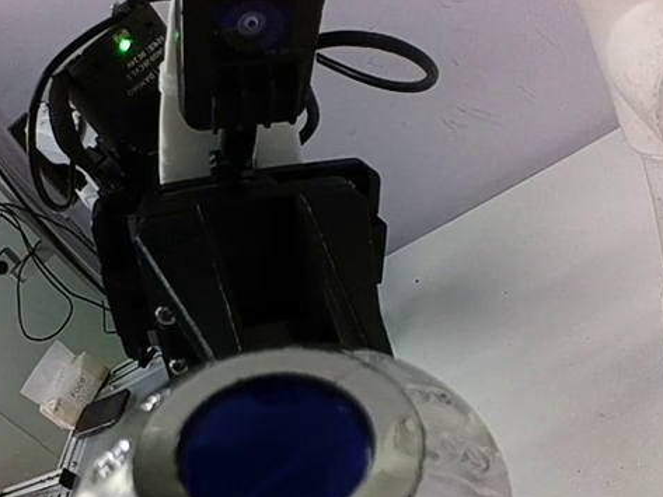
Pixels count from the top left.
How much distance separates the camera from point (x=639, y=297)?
Estimated at 38.0 centimetres.
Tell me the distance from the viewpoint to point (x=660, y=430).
About 28.4 centimetres from the camera.
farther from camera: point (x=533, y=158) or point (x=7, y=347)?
Point (x=7, y=347) is further.
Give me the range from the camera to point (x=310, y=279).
Estimated at 13.5 centimetres.
